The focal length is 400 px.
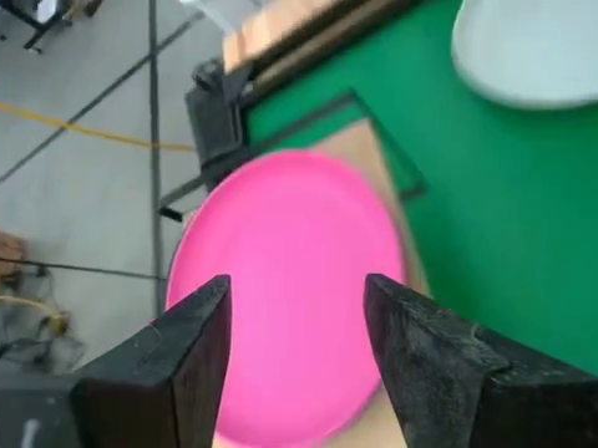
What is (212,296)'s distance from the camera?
3.47 inches

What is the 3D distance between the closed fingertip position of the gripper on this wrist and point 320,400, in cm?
13.6

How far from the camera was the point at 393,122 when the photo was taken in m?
0.446

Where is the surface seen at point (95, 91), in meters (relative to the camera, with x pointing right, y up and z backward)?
(-1.372, 0.894, -2.605)

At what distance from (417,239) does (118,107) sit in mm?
2485

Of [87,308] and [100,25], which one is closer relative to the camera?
[87,308]

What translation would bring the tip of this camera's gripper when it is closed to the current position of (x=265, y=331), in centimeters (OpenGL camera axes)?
(-2.3, -5.1, -15.4)

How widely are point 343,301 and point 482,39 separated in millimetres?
321

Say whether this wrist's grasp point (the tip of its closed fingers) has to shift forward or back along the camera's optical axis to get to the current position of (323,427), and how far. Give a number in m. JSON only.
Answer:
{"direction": "forward", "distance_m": 0.101}

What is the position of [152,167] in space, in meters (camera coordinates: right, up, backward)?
(-0.767, 0.296, -2.053)

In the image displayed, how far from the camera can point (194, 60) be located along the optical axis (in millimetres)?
2131

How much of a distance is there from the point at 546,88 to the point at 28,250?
3.007 meters

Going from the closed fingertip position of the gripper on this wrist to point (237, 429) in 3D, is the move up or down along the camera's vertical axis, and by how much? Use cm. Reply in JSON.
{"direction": "down", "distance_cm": 10.5}

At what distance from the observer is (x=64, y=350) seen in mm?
2072

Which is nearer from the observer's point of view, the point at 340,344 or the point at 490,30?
the point at 340,344

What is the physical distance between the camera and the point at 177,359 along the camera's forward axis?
2.43 inches

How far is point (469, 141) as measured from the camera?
15.66 inches

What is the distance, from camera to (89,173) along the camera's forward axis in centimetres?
237.6

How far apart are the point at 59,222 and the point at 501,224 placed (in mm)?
2670

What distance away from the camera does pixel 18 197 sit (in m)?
2.836

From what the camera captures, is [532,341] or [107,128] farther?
[107,128]

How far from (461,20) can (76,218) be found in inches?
96.06

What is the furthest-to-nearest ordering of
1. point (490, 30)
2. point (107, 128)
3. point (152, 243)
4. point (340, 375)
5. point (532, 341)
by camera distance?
point (107, 128)
point (152, 243)
point (490, 30)
point (532, 341)
point (340, 375)

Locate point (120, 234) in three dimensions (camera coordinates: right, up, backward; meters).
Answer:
(-0.943, -0.056, -2.050)

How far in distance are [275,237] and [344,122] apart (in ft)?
0.805

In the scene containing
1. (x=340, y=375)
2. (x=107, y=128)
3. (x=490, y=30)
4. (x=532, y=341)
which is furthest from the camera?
(x=107, y=128)

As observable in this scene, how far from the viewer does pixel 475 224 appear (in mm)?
374
